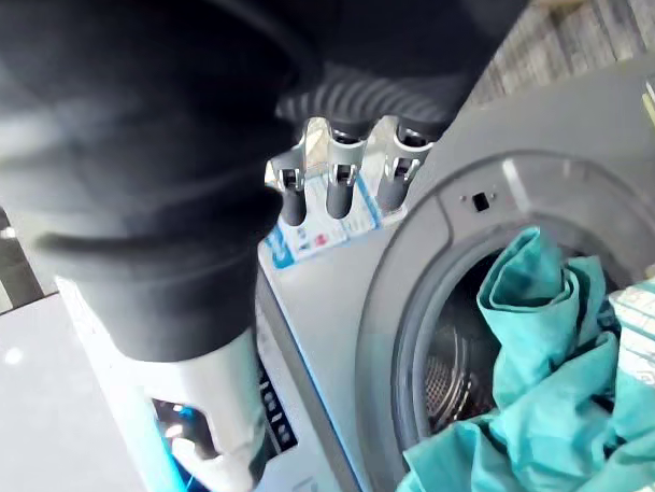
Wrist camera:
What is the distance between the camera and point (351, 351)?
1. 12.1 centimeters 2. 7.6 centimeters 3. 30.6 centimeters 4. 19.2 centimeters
3. 30.6 centimeters
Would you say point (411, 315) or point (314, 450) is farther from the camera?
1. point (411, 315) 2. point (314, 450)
1. point (411, 315)
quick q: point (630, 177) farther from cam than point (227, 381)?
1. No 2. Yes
2. Yes
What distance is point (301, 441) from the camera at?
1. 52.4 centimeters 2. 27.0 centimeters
2. 27.0 centimeters
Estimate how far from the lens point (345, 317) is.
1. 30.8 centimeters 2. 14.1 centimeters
1. 30.8 centimeters
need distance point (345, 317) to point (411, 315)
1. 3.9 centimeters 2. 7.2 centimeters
2. 7.2 centimeters
